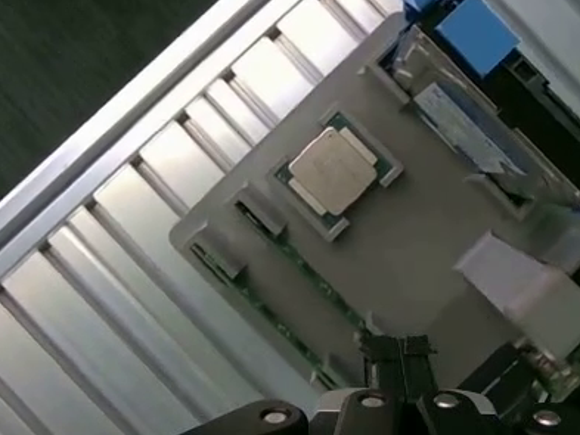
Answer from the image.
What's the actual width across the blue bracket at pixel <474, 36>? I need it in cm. It measures about 2.6 centimetres.
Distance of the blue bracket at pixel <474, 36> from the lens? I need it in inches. Maybe 8.5 inches.
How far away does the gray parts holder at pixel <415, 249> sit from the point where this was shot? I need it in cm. It's about 36.3 centimetres away.
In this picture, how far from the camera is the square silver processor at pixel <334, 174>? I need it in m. The camera is 0.350 metres from the square silver processor at pixel <334, 174>.
